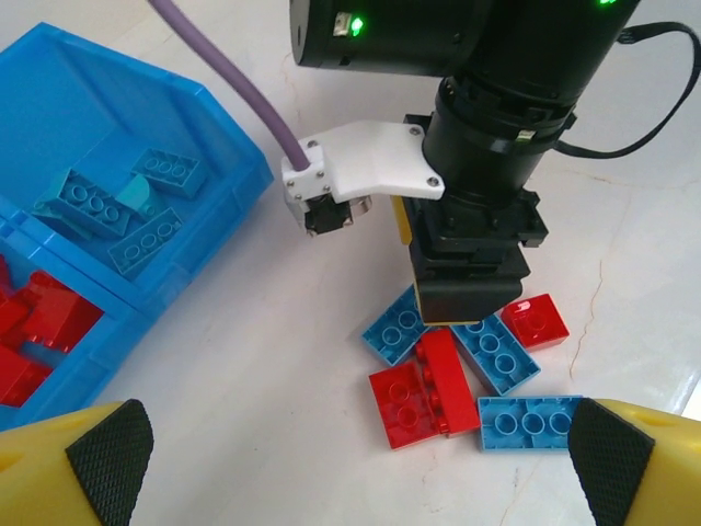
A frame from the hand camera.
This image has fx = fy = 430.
Should the gripper move to the right or to the left in order to pull away from the small red plastic brick near (533, 320)?
Left

Should the gripper move right or left so that it ends up farther from the small blue brick near (517, 424)?
Left

